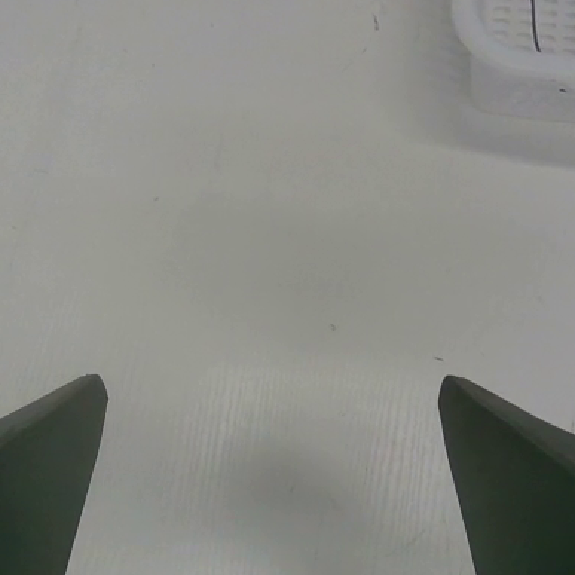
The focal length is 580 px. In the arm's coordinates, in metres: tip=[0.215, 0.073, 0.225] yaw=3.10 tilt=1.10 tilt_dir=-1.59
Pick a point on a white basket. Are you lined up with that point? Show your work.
White basket: at (562, 82)
Spot straight below the gripper: (285, 426)
Offset right in the picture ≈ 0.147 m
Offset up in the picture ≈ 0.172 m
Picture right, in the arm's axes = (cos(yaw), sin(yaw)) = (cos(3.10), sin(3.10)) = (-0.999, 0.042)
Picture up, in the arm's axes = (-sin(yaw), cos(yaw)) = (-0.042, -0.999)
Move = offset right × picture right + offset up × picture up = 0.147 × (-0.999, 0.042) + 0.172 × (-0.042, -0.999) = (-0.154, -0.166) m
Target = tip + move = (0.215, 0.073) + (-0.154, -0.166) = (0.061, -0.093) m
Length of the move = √((-0.154)² + (-0.166)²) = 0.226 m
Lined up (within 0.02 m)? 0.226 ≥ 0.02, so no
